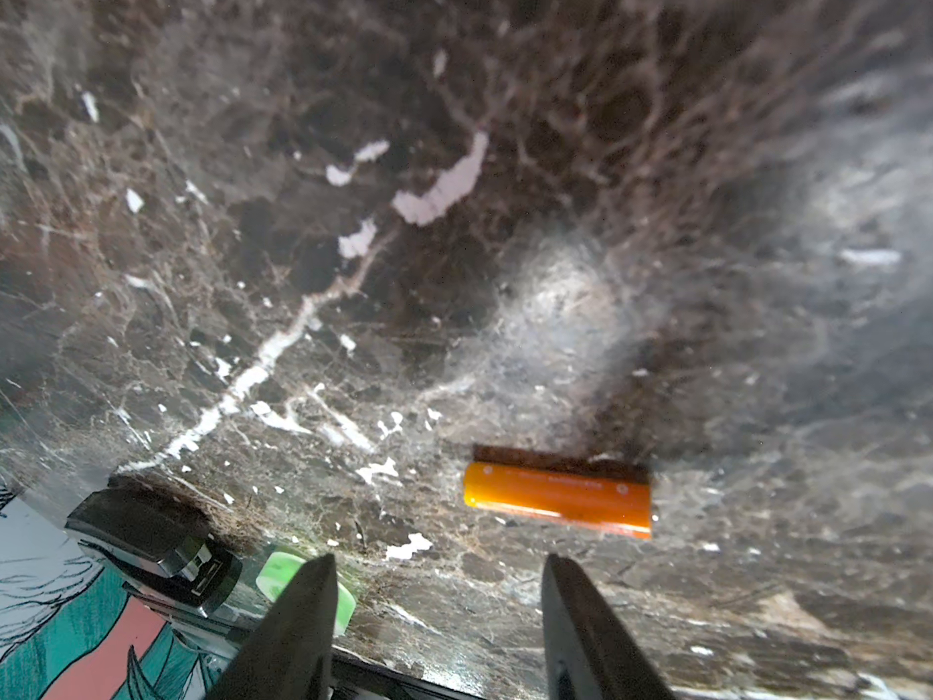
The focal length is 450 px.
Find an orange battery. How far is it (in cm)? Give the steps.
Pixel: (570, 498)
Edge pixels: (464, 486), (649, 511)
Apparent span = √((649 - 464)² + (511 - 486)²) = 187 px
True span ≈ 4.1 cm
Distance = focal length · true span / apparent span = 450 · 4.1 / 187 = 9.9 cm
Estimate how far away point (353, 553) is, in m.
0.19
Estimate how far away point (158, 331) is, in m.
0.14
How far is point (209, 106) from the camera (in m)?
0.08
